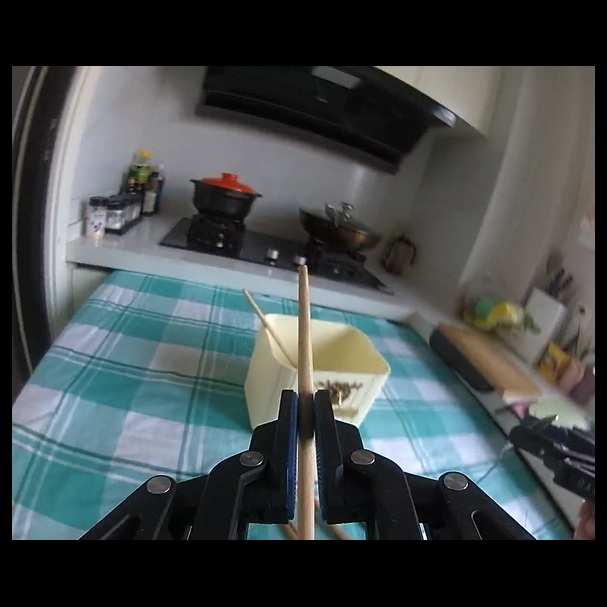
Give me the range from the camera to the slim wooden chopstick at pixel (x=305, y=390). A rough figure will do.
13 centimeters
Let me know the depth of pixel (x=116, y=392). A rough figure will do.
34 centimeters
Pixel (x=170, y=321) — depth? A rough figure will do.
55 centimeters
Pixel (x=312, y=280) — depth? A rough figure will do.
86 centimeters
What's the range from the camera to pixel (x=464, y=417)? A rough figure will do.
54 centimeters
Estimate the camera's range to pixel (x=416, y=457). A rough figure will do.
41 centimeters
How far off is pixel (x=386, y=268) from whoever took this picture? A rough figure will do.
137 centimeters
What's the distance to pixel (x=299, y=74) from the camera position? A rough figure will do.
85 centimeters
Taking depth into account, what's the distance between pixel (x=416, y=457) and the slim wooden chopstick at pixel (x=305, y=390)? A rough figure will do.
39 centimeters
